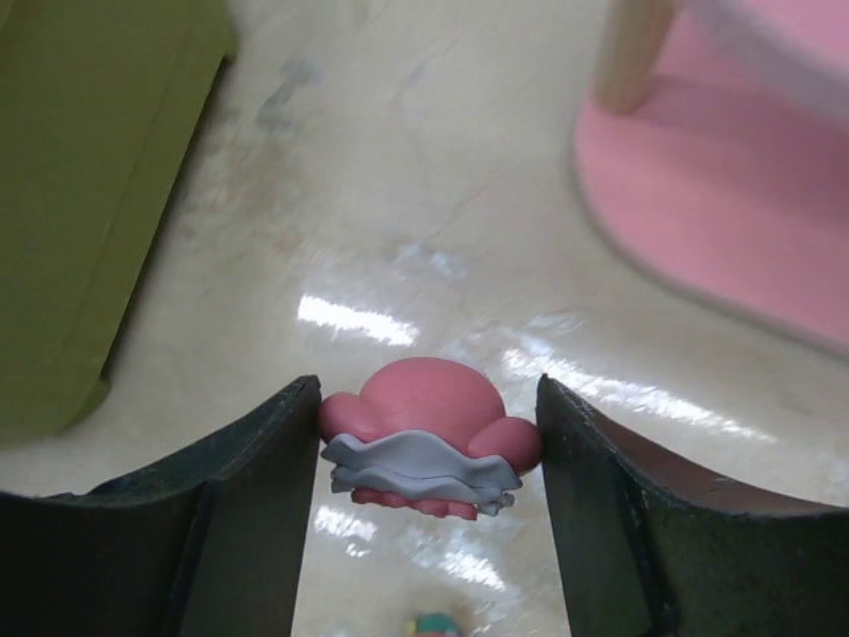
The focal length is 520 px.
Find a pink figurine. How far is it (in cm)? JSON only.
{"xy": [426, 441], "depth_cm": 11.6}
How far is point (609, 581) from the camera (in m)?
0.088
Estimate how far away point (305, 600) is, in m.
0.300
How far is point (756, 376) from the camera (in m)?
0.285
